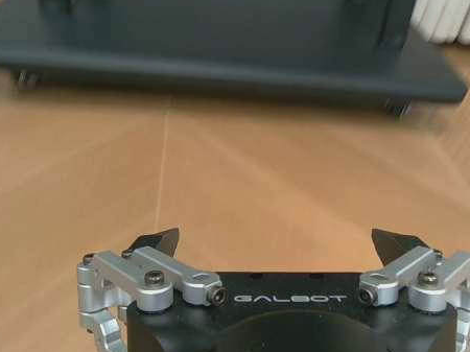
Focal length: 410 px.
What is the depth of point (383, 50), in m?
0.603
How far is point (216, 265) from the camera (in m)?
0.373
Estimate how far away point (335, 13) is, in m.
0.700
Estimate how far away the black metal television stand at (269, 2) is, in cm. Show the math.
Actual span ≈ 57.1 cm
Edges: (2, 2), (414, 2)
Span in pixels = 414 − 2 = 412 px
Depth = focal length × actual span ÷ span in pixels = 410 × 57.1 ÷ 412 = 56.8 cm
